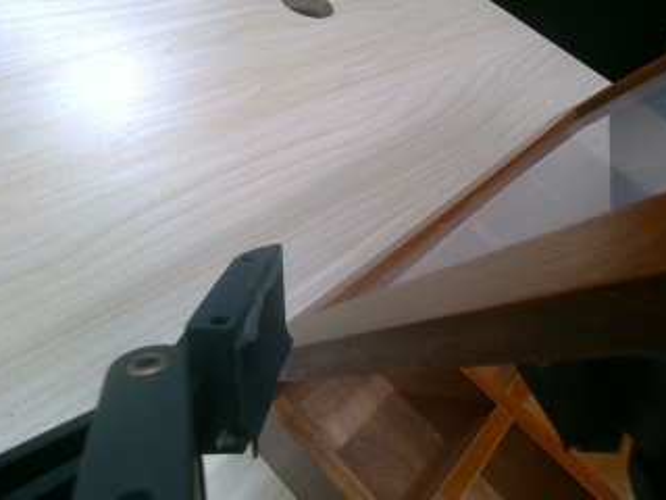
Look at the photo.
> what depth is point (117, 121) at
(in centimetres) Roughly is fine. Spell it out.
Twenty-seven centimetres
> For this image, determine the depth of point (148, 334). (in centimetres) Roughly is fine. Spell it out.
Twenty centimetres
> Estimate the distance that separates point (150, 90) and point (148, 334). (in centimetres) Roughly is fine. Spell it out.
Seventeen centimetres
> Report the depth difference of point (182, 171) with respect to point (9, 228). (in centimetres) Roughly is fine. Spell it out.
Four centimetres
